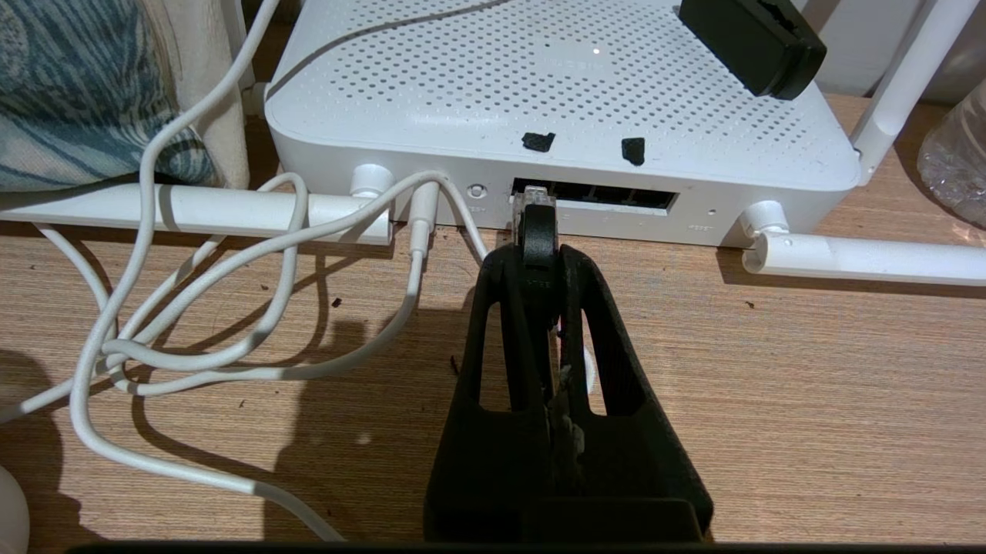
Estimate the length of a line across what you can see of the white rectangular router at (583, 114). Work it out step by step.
Physical span ~ 19.9 cm
Edges: (267, 90), (845, 134)
Span in the image = sqrt((845 - 267)**2 + (134 - 90)**2) = 580 px
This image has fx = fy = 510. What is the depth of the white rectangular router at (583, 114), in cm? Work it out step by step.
Distance from the camera = focal length * physical span / span in the image = 510 * 19.9 / 580 = 17.5 cm
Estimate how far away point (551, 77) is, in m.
0.175
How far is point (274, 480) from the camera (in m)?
0.130
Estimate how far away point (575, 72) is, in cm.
17.8
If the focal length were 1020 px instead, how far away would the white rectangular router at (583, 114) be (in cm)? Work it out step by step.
Distance from the camera = focal length * physical span / span in the image = 1020 * 19.9 / 580 = 35.0 cm
